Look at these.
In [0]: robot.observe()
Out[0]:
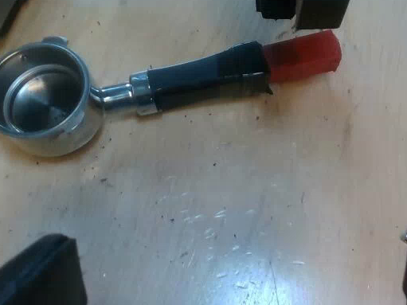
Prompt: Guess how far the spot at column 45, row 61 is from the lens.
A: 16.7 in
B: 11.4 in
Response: B

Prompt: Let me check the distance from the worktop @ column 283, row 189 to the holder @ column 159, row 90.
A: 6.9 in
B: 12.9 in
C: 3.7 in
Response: C

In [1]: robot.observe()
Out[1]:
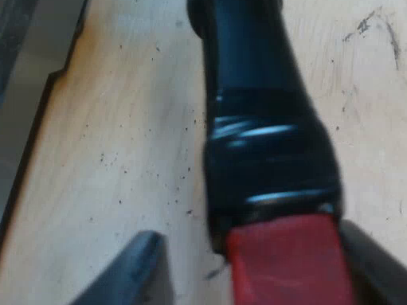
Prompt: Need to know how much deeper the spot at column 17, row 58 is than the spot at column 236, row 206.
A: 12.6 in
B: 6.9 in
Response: B

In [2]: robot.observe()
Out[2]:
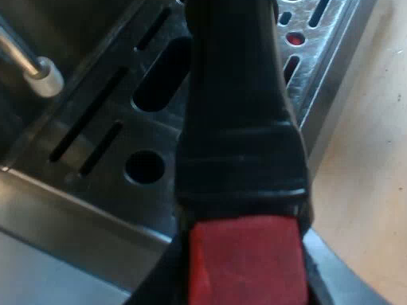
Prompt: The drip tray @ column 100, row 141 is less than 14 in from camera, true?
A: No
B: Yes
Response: B

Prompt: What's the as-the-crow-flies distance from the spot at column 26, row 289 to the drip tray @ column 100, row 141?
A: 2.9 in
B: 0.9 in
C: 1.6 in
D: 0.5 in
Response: A

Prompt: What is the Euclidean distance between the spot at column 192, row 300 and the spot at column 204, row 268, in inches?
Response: 0.2 in

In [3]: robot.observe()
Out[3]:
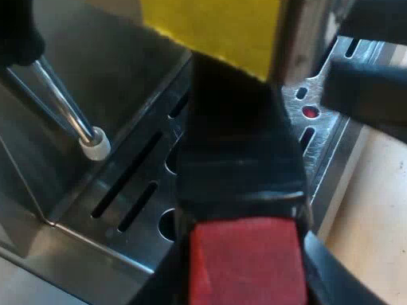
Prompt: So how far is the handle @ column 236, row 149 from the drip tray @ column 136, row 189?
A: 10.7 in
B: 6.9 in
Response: B

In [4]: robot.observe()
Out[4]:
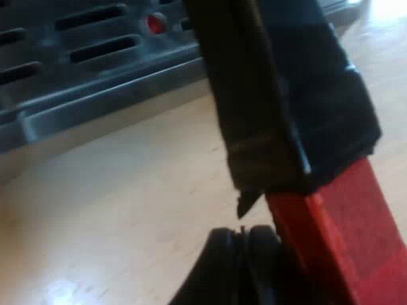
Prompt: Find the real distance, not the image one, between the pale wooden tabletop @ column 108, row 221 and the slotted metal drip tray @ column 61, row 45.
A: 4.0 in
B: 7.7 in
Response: A

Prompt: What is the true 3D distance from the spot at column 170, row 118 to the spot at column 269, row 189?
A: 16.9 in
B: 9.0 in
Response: B

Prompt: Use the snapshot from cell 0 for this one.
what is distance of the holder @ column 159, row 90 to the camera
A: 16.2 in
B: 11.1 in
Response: B

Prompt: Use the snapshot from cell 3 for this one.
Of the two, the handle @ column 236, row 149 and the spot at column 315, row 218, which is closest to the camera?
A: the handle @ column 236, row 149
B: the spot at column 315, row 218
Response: A

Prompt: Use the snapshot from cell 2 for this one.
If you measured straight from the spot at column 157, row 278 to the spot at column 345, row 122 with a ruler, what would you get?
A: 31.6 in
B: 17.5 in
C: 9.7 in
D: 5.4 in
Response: C

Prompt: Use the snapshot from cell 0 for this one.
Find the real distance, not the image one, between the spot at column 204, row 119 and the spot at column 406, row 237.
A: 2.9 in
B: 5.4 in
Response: B

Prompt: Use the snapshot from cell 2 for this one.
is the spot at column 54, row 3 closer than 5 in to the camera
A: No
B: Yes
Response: A

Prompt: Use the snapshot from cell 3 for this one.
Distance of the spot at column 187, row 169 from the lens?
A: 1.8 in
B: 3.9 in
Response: B

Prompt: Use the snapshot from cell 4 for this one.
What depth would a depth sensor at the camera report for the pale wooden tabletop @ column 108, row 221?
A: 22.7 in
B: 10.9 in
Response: B

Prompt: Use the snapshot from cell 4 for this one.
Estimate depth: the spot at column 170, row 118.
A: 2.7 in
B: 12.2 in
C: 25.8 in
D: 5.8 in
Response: B

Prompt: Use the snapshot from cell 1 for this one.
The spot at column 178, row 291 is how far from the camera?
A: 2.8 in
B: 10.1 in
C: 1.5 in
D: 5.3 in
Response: B

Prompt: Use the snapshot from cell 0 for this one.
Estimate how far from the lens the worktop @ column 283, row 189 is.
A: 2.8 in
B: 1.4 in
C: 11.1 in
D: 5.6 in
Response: C

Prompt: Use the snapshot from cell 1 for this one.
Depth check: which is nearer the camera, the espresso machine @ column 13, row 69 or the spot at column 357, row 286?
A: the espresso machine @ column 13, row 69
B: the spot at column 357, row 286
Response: B

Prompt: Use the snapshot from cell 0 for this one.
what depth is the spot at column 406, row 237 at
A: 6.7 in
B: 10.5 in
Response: B

